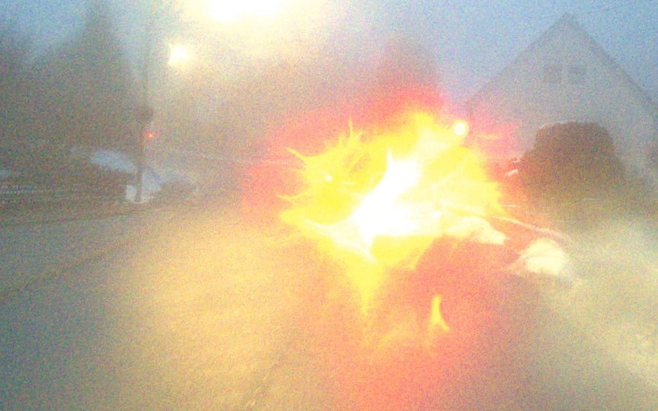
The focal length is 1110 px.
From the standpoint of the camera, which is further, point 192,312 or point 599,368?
point 192,312

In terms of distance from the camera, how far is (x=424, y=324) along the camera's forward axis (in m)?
11.2

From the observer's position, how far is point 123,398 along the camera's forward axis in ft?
25.0

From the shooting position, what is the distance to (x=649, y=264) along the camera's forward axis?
58.1ft

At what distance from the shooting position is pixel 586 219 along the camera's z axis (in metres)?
22.4

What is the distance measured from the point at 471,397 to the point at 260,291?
22.5 ft

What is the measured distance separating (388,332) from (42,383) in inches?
139

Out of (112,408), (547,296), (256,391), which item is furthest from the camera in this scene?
(547,296)

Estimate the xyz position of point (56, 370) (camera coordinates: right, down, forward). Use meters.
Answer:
(-2.03, 1.18, 8.71)

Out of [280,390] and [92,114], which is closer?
[280,390]

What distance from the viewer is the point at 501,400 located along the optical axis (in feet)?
24.9

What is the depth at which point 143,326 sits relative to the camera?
10866 mm

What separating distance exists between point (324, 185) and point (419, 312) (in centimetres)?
2487

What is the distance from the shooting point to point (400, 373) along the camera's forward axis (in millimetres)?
8501

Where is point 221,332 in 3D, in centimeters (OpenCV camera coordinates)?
(-98, 112, 1050)

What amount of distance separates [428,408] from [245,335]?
325cm

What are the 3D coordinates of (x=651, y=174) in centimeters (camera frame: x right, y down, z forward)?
(1446, -133, 4868)

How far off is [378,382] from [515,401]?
1103mm

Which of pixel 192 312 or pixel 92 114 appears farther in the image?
pixel 92 114

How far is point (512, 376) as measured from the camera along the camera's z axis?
841cm

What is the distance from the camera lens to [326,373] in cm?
850

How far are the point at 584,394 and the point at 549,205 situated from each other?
63.2 ft

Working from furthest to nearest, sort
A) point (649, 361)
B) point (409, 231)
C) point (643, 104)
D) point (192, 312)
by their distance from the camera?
point (643, 104), point (409, 231), point (192, 312), point (649, 361)
